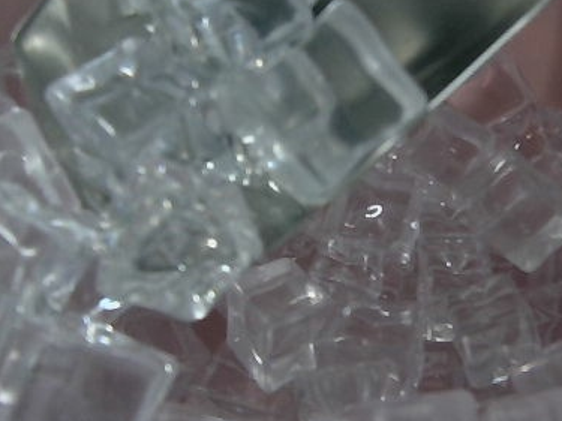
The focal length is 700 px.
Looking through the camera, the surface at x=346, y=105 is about 10 centimetres away.
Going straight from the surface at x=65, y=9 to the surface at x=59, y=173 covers 3 centimetres.
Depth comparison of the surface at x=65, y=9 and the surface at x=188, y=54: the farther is the surface at x=65, y=9.
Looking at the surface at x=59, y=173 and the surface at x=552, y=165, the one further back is the surface at x=552, y=165.
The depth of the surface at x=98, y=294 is 11 centimetres.
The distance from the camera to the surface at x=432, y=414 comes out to 10 centimetres.
